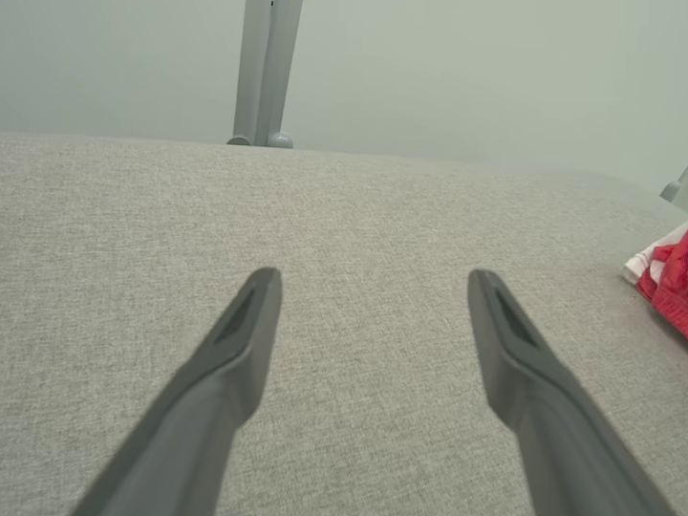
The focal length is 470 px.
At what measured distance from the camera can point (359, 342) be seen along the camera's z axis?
0.215 m

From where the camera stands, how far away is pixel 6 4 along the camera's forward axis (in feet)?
1.599

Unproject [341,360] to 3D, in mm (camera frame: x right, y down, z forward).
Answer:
(0, 45, 204)

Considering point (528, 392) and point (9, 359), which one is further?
point (9, 359)

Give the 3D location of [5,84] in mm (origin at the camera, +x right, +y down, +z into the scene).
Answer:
(-388, -199, 534)

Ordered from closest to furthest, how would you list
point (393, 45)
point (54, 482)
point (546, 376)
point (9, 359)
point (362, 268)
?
1. point (546, 376)
2. point (54, 482)
3. point (9, 359)
4. point (362, 268)
5. point (393, 45)

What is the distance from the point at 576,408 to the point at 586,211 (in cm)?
38.6

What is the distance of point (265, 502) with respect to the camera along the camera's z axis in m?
0.152

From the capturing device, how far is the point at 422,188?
361 mm

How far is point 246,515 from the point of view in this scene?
0.484ft

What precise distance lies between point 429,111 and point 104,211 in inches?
23.29

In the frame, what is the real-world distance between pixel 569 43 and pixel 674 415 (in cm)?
67.1

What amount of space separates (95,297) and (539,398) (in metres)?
0.183

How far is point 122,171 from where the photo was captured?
0.285 m

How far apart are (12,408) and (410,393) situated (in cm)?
14.6

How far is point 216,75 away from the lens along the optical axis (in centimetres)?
60.8

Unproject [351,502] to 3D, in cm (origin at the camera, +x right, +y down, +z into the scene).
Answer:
(0.3, 8.4, 15.9)

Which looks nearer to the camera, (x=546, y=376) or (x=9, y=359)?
(x=546, y=376)

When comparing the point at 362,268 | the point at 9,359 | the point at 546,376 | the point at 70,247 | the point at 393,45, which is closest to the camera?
the point at 546,376

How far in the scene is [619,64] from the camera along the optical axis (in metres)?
0.762

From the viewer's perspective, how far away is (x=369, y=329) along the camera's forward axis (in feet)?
0.733

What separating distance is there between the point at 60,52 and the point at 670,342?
65.3cm

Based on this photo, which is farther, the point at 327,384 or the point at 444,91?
the point at 444,91
